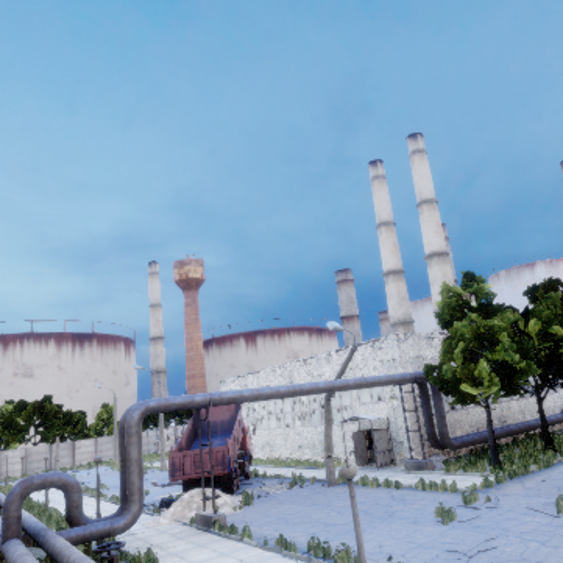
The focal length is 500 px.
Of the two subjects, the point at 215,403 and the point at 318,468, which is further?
the point at 318,468

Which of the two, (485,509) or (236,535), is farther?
(236,535)

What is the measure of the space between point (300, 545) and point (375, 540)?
2.48m

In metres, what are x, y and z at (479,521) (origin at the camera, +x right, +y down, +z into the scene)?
(6.45, 7.76, 15.45)

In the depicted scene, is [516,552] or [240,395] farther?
[240,395]

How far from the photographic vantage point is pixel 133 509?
18822mm

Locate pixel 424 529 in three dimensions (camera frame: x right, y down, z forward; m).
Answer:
(4.69, 7.99, 15.59)

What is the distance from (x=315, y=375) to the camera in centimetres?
3786

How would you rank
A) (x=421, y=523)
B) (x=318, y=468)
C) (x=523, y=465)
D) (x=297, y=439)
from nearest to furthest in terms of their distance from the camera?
1. (x=421, y=523)
2. (x=523, y=465)
3. (x=318, y=468)
4. (x=297, y=439)

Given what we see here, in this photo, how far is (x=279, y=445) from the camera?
41874mm

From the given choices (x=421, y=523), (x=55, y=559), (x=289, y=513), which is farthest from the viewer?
(x=289, y=513)

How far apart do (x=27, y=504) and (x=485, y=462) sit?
3109 cm

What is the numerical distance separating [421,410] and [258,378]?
1872 centimetres

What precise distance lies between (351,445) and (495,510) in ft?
58.9

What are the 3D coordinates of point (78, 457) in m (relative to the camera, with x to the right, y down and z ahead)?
(-27.97, 24.98, 73.81)

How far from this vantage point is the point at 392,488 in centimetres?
2317

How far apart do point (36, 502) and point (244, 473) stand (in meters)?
15.8

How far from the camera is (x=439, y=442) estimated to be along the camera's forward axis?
93.5 ft

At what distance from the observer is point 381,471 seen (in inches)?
1139

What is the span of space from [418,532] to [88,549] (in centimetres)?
1206

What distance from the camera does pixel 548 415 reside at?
36.6m

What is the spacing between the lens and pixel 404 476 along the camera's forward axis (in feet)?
85.6

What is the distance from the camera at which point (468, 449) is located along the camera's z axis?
31260 mm
